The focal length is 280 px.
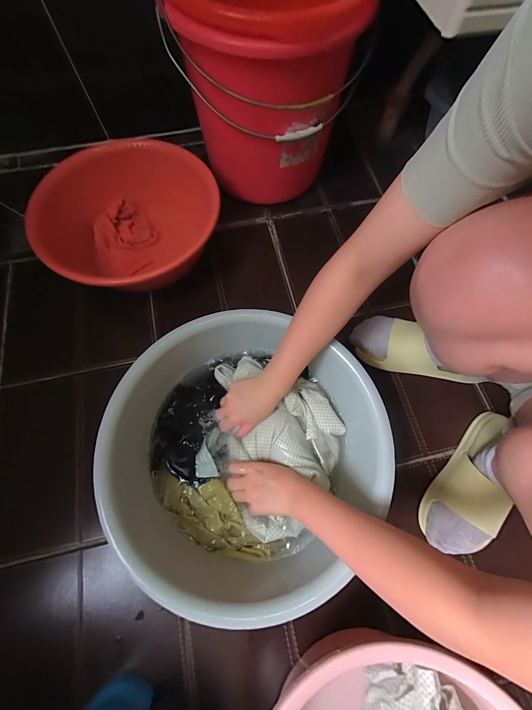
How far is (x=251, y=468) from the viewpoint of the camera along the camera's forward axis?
16.85 inches

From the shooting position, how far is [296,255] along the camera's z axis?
0.709 meters

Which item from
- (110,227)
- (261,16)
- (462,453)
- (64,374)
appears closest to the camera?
(261,16)

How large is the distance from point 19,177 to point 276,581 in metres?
1.083

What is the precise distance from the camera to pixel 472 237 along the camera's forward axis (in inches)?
8.12

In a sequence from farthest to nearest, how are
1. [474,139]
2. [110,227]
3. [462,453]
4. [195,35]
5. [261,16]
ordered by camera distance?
1. [110,227]
2. [462,453]
3. [195,35]
4. [261,16]
5. [474,139]

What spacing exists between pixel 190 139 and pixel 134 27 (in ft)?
0.726

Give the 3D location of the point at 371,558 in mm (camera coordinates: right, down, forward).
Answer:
(103, 197, 271)

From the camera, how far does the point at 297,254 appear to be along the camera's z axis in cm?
70.8

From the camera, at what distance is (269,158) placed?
568 millimetres

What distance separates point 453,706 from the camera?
310 mm

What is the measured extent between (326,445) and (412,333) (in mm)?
268

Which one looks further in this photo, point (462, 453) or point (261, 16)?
point (462, 453)

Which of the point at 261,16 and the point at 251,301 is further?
the point at 251,301

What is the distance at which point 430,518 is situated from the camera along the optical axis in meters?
0.449

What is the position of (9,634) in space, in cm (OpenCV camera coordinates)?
(-40.3, 43.8, 43.9)

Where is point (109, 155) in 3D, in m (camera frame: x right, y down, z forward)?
(-0.333, -0.425, 0.595)

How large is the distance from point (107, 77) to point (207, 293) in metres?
0.636

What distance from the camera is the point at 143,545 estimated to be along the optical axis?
0.369 meters

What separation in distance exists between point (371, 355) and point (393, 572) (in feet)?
1.203

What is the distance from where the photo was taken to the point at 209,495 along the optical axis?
0.430 metres

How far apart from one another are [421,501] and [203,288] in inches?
24.53

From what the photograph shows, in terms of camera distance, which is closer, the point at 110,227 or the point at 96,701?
the point at 96,701
